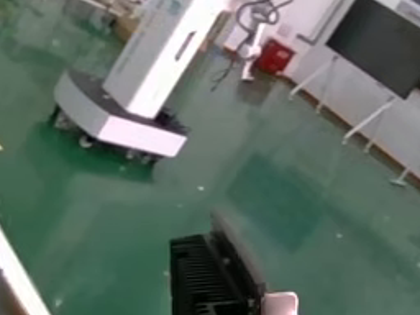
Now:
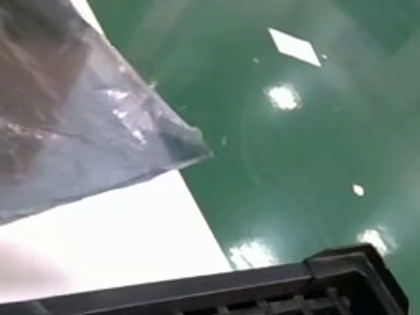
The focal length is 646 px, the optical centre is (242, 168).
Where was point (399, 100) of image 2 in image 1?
[307, 299]
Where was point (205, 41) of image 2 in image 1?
[115, 256]
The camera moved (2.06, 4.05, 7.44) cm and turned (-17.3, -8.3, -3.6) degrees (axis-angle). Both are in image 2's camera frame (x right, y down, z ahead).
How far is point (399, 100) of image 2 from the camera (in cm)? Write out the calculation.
In image 1: (307, 299)
Lens distortion: small
Without the rotation = (307, 299) rotated by (17.3, 8.3, 3.6) degrees = (400, 109)
Parallax in y = 109 − 100 = 9 px, too small to triangulate
Depth by eye ≈ 320.6 cm
